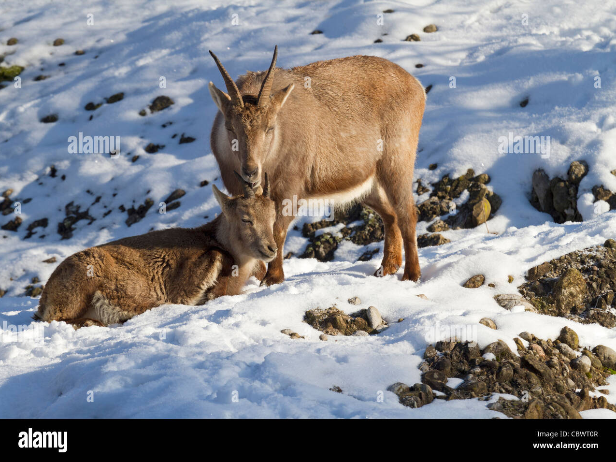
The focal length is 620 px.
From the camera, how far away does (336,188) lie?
7926 millimetres

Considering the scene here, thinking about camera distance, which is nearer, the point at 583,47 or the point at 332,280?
the point at 332,280

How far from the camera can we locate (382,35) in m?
15.1

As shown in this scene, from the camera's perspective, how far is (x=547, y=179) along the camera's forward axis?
985cm

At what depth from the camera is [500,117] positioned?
11.6 metres

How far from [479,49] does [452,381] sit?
11.2 m

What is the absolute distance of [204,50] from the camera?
647 inches

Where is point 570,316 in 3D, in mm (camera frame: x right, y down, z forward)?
(2677, 869, 6272)

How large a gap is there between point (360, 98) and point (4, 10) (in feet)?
59.1

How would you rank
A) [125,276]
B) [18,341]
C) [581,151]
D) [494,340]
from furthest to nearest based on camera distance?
[581,151] → [125,276] → [18,341] → [494,340]

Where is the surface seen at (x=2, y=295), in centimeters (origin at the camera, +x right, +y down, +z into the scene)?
(-542, 114, 1092)

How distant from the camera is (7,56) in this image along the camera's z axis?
18097 millimetres

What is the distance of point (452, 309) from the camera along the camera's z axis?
591cm

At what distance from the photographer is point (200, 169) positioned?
12665 mm

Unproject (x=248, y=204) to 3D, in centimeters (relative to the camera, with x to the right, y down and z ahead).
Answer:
(-70, -32, 727)

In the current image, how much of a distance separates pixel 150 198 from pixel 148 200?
72 mm

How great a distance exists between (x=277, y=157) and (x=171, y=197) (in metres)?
5.43

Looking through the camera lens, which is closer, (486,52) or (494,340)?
(494,340)

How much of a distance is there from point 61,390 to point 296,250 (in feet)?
20.7

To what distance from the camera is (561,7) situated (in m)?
15.1

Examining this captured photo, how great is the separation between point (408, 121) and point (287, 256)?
134 inches

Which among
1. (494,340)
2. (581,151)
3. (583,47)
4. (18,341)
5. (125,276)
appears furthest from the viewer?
(583,47)
